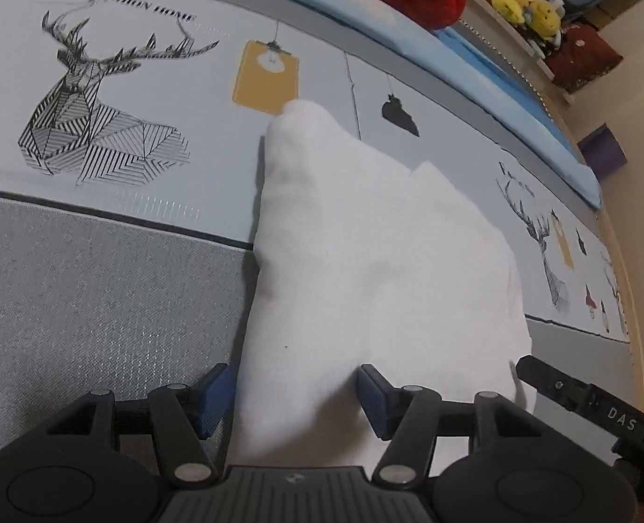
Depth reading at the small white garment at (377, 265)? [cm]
20.3 cm
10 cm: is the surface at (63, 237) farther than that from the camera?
Yes
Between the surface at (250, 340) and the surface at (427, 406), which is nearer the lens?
The surface at (427, 406)
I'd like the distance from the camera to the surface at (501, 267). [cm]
26.3 cm
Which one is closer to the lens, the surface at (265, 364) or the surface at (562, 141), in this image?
The surface at (265, 364)
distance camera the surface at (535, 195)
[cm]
56.7 cm
